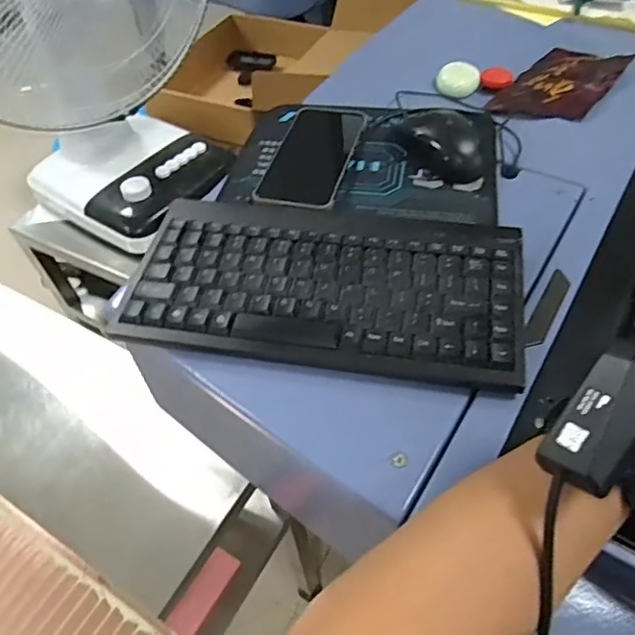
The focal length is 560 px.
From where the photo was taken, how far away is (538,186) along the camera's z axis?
20.32 inches

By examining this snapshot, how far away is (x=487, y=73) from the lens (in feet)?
2.334

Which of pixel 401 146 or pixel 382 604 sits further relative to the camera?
pixel 401 146

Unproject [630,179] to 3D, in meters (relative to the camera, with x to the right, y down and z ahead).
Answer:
(0.289, -0.128, 0.501)

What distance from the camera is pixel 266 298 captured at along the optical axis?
418mm

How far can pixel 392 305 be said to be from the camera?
1.317 ft

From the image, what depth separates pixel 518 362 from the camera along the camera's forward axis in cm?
37.2

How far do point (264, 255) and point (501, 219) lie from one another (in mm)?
212

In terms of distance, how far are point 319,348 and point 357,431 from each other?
0.063 meters

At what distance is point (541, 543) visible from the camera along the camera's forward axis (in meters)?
0.254

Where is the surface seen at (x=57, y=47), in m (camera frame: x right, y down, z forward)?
(-0.397, -0.414, 0.856)

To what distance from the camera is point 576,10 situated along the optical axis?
72.3 cm

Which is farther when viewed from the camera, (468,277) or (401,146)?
(401,146)

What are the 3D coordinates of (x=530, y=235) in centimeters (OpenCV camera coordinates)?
(18.3, -7.0, 47.1)

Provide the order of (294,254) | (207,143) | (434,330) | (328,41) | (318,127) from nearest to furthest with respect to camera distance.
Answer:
(434,330), (294,254), (318,127), (207,143), (328,41)

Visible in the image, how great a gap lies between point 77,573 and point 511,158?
61.6 cm

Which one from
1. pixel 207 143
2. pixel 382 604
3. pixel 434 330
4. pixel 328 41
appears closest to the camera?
pixel 382 604

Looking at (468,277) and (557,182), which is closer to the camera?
(468,277)

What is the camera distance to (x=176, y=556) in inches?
28.26

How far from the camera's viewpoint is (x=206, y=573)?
30.50 inches

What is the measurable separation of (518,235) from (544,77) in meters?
0.318

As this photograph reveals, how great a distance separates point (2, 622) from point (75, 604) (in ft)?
0.245

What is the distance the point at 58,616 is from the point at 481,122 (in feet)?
2.180
